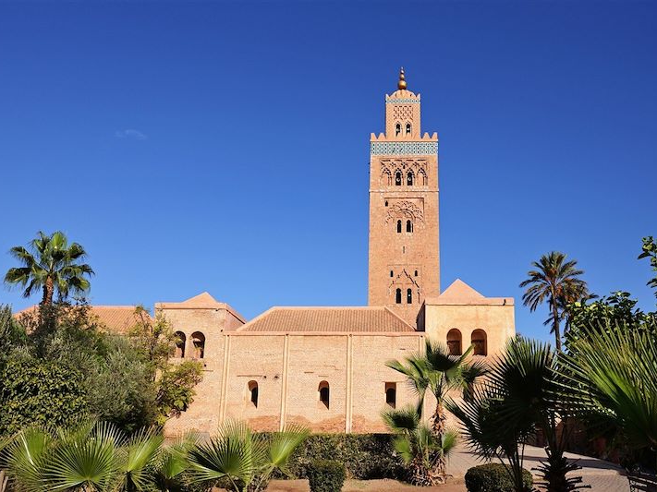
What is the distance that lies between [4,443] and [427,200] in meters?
34.2

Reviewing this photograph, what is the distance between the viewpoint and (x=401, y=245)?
37.3 meters

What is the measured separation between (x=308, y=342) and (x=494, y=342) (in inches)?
316

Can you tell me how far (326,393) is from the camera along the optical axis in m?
26.0

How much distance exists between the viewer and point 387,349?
1011 inches

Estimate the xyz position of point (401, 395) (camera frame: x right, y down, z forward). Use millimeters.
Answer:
(3002, 6162, 25099)

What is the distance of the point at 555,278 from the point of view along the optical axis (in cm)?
2965

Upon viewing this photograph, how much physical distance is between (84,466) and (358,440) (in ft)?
43.5

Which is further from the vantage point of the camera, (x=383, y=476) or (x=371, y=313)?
(x=371, y=313)

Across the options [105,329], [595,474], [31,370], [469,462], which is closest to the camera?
[31,370]

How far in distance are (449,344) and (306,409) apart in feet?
24.3

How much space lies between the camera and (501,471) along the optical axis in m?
14.0

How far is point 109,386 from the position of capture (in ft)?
61.4

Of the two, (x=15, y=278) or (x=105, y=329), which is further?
(x=105, y=329)

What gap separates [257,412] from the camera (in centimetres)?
2551

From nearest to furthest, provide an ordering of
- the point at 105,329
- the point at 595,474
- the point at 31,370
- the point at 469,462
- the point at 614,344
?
1. the point at 614,344
2. the point at 31,370
3. the point at 595,474
4. the point at 469,462
5. the point at 105,329

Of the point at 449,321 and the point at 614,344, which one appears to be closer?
the point at 614,344

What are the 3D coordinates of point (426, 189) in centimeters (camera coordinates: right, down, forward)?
(609, -351, 3798)

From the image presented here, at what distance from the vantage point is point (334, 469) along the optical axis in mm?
15751

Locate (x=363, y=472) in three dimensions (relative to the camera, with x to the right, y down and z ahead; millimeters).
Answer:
(1112, 7183, 19315)

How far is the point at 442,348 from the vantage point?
1606 centimetres

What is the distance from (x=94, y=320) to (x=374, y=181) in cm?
1956

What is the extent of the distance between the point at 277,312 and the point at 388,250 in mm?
11094
